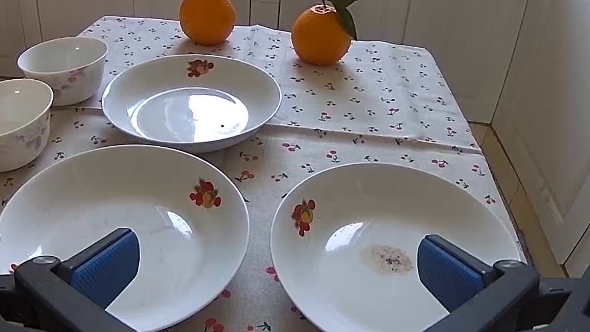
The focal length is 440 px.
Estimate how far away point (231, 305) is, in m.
0.264
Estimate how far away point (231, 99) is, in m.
0.474
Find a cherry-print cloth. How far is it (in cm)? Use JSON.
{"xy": [383, 105], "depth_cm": 51.3}
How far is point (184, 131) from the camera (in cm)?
42.3
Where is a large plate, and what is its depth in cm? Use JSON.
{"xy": [199, 105], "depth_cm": 46.2}
